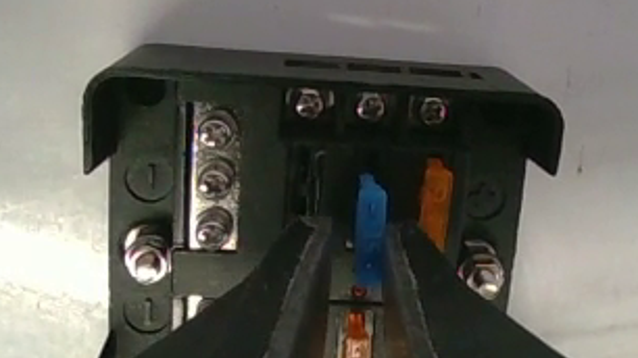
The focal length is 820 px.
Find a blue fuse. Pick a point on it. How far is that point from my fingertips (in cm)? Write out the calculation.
Where the fingertips would meet: at (339, 237), depth ≈ 14.9 cm
Blue fuse: at (372, 205), depth ≈ 14.9 cm
Forward = object depth - fingertip depth = 14.9 - 14.9 = 0.0 cm
Right of the fingertips ≈ 0.6 cm
Down from the fingertips ≈ -0.6 cm
Straight-line distance = √(forward² + right² + down²) = √(0.0² + 0.6² + (-0.6)²) = 0.8 cm
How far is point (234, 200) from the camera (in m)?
0.158
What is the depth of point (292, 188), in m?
0.158
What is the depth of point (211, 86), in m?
0.151
